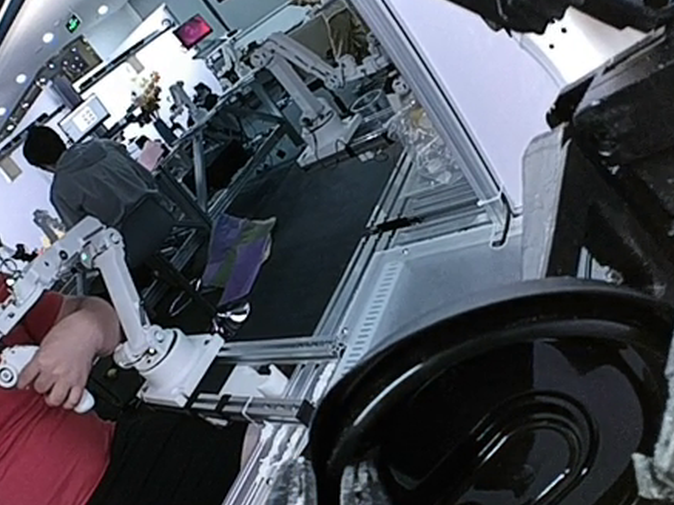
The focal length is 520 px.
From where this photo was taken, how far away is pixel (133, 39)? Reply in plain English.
From where the picture was taken, pixel (133, 39) is about 3929 mm away.
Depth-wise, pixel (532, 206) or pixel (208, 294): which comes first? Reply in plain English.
In the depth comparison of pixel (532, 206) and pixel (208, 294), the closer one is pixel (532, 206).
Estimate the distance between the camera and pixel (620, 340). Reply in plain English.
Pixel (620, 340) sits 78 mm from the camera.
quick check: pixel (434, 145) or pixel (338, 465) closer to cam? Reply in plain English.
Between pixel (434, 145) and pixel (338, 465), the lens is nearest to pixel (338, 465).
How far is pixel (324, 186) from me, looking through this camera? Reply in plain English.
The distance between the camera and pixel (324, 186) comes out to 3308 mm.
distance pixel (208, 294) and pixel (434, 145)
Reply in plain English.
The actual distance between pixel (208, 294) and pixel (434, 145) is close to 2453 mm.
